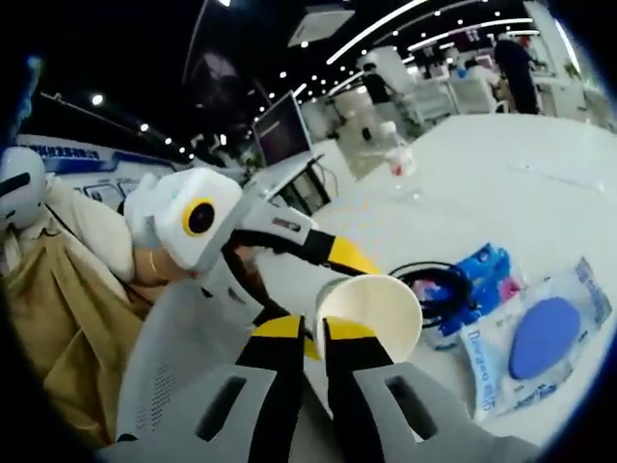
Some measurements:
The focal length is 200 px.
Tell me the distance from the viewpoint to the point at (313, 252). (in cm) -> 15.1
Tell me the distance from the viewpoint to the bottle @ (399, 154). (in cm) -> 37.1
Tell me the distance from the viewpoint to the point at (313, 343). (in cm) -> 12.6
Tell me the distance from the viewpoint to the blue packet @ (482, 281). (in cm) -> 16.9
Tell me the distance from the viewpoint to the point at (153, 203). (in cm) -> 10.7
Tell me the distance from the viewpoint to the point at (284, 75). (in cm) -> 367.3
